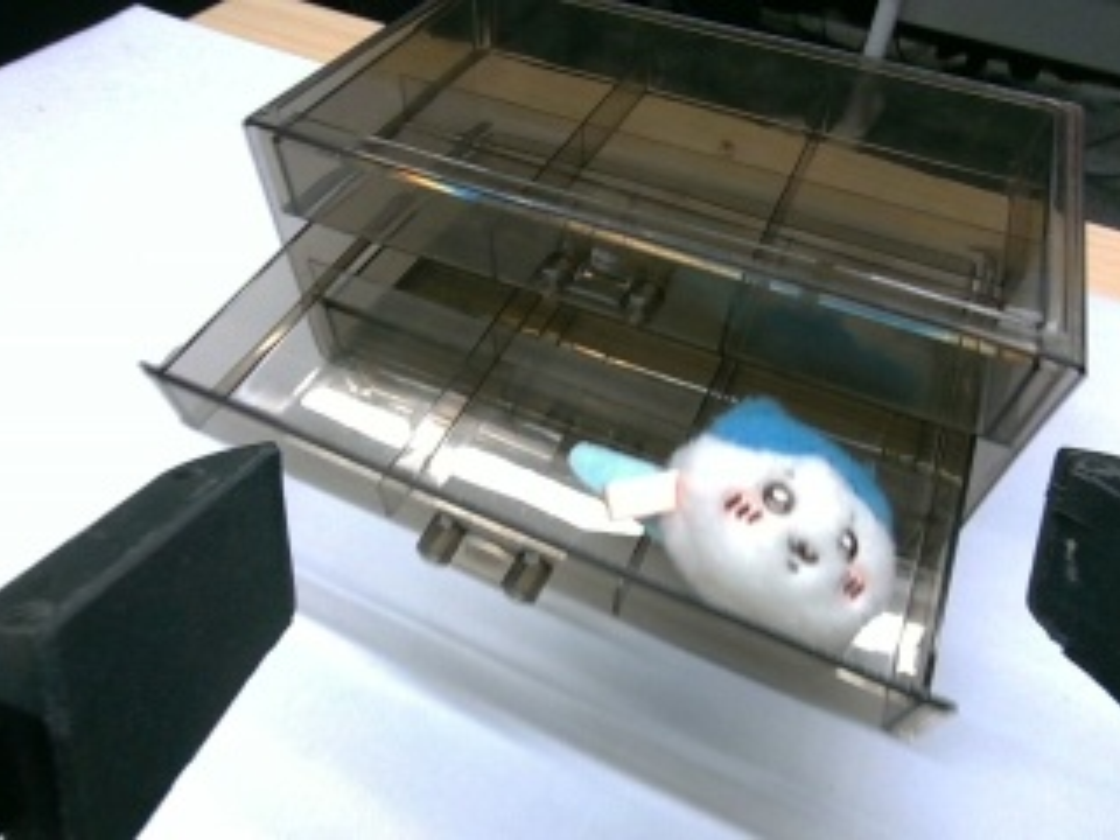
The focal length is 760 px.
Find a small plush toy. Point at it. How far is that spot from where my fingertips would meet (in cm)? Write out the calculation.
Where the fingertips would meet: at (649, 477), depth ≈ 11.2 cm
Small plush toy: at (764, 509), depth ≈ 18.0 cm
Ahead = object depth - fingertip depth = 18.0 - 11.2 = 6.8 cm
Right of the fingertips ≈ 3.3 cm
Down from the fingertips ≈ 1.3 cm
Total distance = sqrt(ahead^2 + right^2 + down^2) = sqrt(6.8^2 + 3.3^2 + 1.3^2) = 7.7 cm
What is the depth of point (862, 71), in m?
0.26
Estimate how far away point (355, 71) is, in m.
0.24
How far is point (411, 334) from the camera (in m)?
0.26
